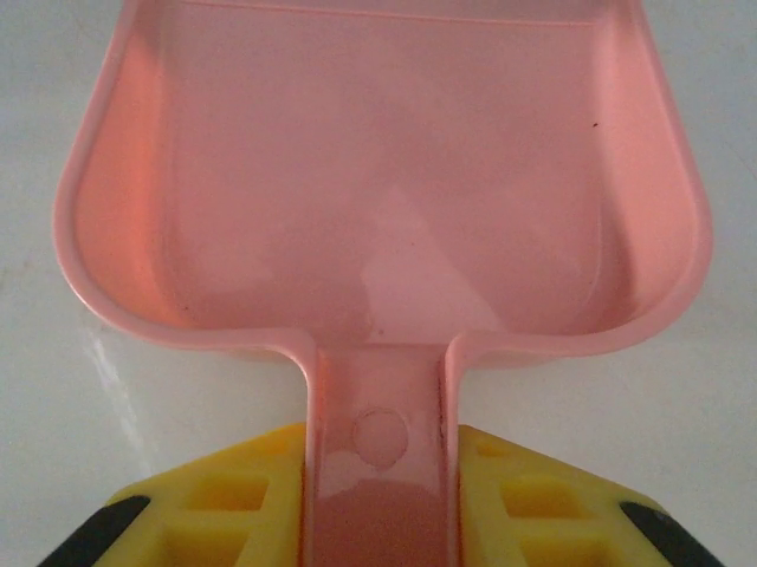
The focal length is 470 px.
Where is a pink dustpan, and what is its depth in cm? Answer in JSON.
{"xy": [385, 194], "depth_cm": 12.9}
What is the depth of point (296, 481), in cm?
7.4
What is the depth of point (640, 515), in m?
0.064
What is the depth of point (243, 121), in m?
0.132
